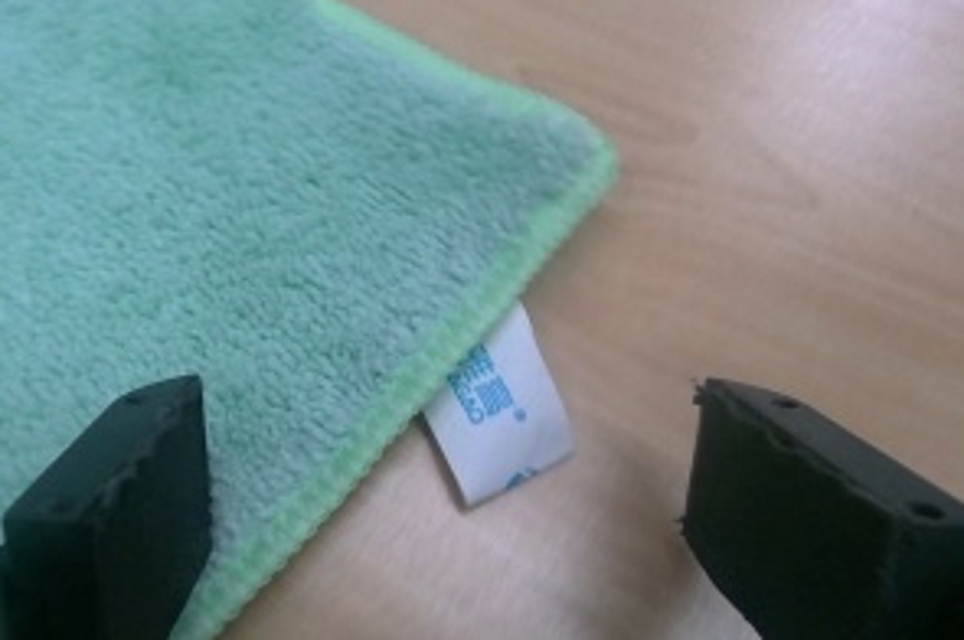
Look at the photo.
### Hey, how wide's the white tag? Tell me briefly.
I'd put it at 1.7 centimeters.

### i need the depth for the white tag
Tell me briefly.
I'd say 9.6 centimeters.

